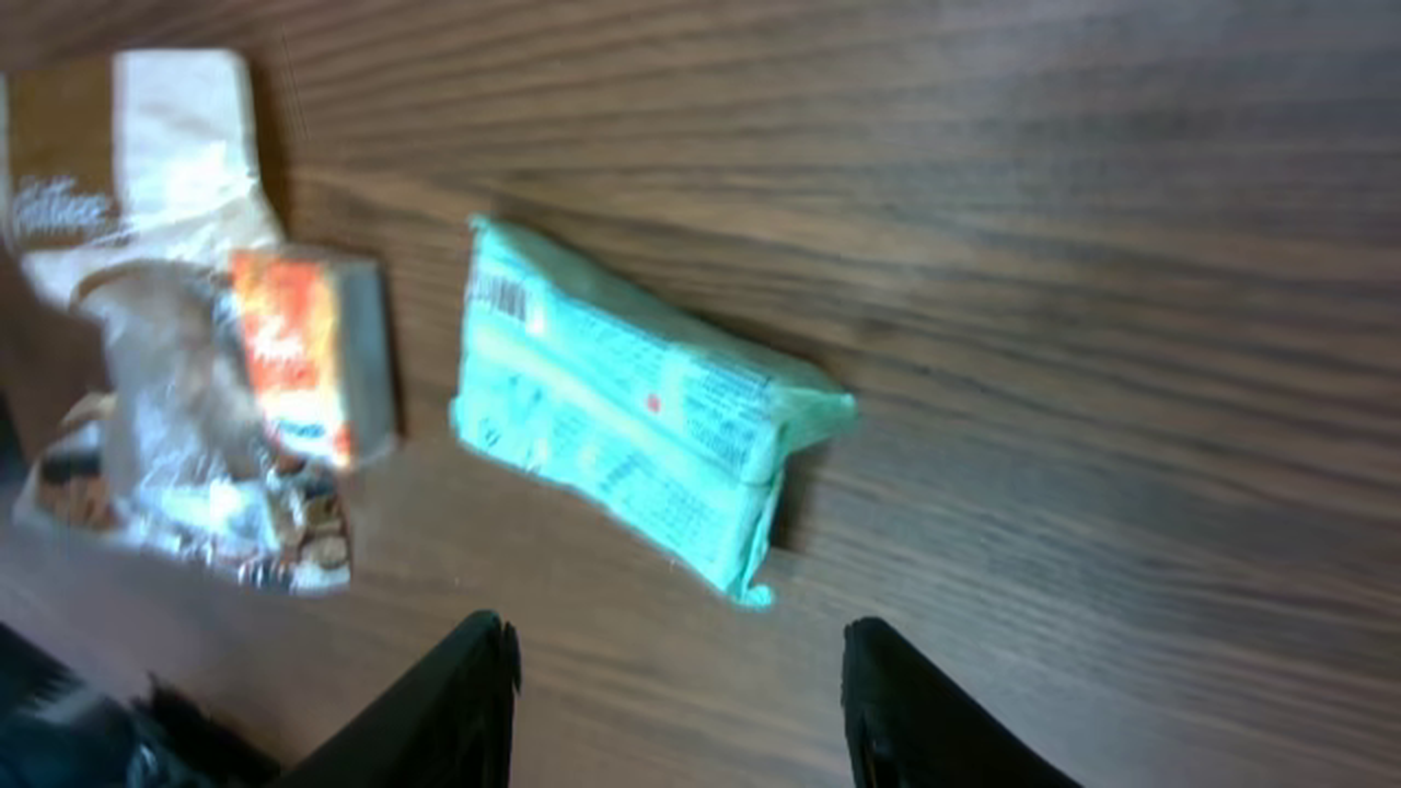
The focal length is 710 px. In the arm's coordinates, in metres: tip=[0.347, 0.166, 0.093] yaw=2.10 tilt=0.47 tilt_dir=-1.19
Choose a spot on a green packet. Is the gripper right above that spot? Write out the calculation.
Green packet: pixel (620, 401)
Where the gripper would land: (875, 404)
Offset right in the picture ≈ -0.060 m
Offset up in the picture ≈ -0.001 m
Picture right, in the arm's axes = (cos(yaw), sin(yaw)) = (cos(2.10), sin(2.10)) = (-0.505, 0.863)
Picture up, in the arm's axes = (-sin(yaw), cos(yaw)) = (-0.863, -0.505)
Move = offset right * picture right + offset up * picture up = -0.060 * (-0.505, 0.863) + (-0.001) * (-0.863, -0.505) = (0.031, -0.051) m
Target = tip + move = (0.347, 0.166) + (0.031, -0.051) = (0.378, 0.115) m
Distance to move = sqrt(0.031^2 + (-0.051)^2) = 0.060 m
Lined up (within 0.02 m)? 0.060 >= 0.02, so no
